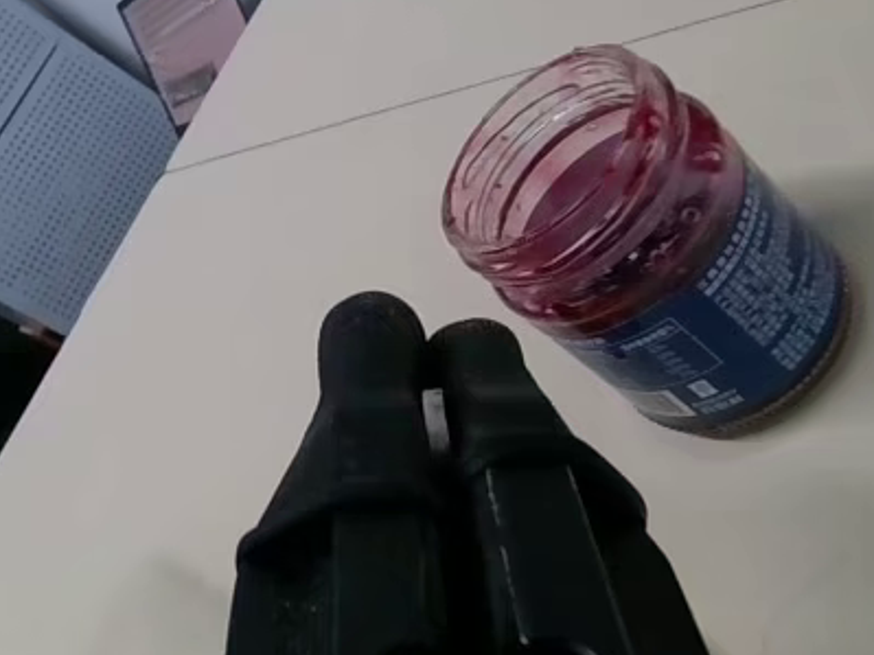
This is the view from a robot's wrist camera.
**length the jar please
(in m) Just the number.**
0.092

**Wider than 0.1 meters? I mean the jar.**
No.

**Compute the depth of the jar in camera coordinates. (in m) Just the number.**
0.158

